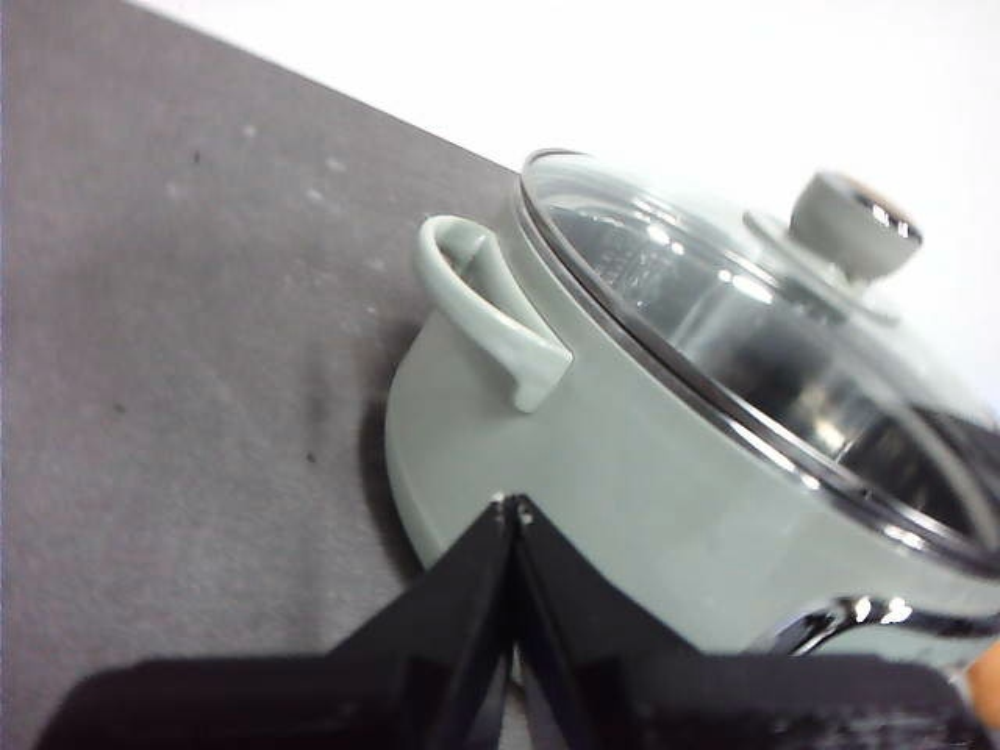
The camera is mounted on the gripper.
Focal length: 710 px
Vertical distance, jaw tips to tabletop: 121 millimetres
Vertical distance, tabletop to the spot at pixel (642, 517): 98 millimetres
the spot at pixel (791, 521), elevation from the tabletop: 123 millimetres
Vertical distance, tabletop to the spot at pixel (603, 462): 102 millimetres
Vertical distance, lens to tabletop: 203 millimetres
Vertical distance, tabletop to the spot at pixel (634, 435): 115 millimetres
